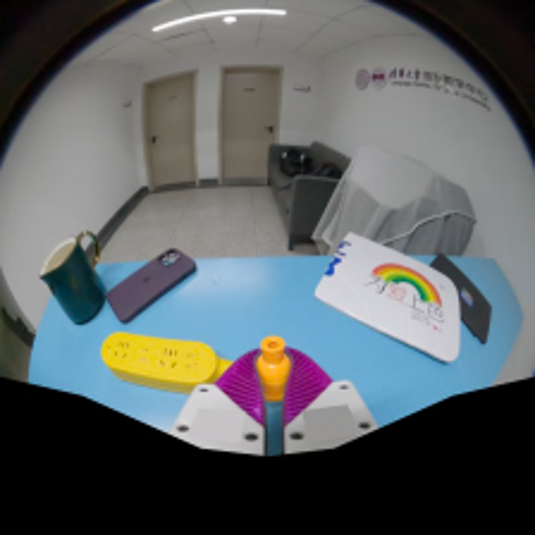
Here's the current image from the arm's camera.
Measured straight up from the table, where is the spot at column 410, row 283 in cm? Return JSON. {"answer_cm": 1.9}
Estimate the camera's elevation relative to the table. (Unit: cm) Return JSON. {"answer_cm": 23.8}
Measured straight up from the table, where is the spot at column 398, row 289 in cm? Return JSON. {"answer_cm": 1.5}
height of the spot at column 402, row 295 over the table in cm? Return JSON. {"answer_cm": 1.5}
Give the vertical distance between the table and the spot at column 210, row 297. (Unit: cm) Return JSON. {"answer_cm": 0.0}
